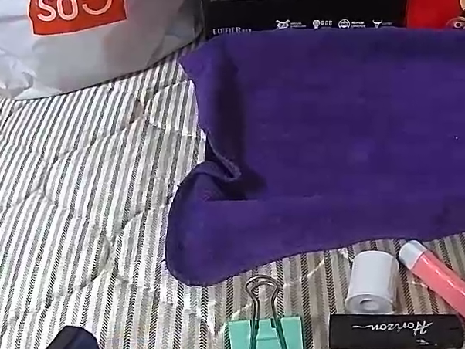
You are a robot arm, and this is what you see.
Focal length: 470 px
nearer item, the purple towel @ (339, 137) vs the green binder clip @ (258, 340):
green binder clip
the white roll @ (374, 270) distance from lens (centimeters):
27.0
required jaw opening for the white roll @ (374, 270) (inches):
1.1
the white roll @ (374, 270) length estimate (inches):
1.5
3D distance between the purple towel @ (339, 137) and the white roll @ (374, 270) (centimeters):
13.7
